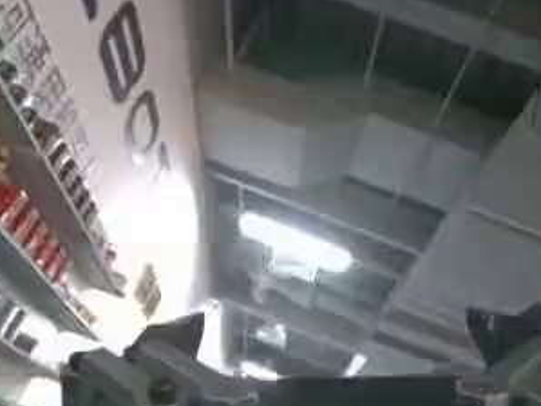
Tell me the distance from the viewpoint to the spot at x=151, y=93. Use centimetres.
415.4
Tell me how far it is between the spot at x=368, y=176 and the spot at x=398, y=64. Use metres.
1.294
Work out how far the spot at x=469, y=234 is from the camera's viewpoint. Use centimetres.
475.8
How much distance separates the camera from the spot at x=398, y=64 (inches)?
179.5
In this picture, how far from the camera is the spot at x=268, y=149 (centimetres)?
526.4
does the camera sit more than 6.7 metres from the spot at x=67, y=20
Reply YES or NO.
NO.
